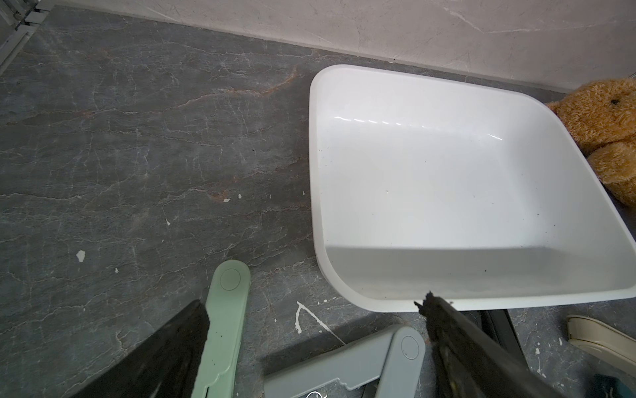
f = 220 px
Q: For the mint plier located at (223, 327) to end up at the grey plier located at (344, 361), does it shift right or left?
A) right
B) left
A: A) right
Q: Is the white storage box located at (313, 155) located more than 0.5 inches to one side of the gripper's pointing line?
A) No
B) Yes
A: B) Yes
